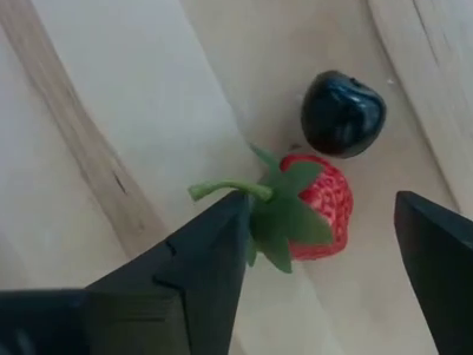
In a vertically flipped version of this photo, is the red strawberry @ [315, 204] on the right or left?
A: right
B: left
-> A
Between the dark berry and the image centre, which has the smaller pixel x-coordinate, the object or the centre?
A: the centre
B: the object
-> A
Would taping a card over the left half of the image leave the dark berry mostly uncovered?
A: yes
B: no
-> A
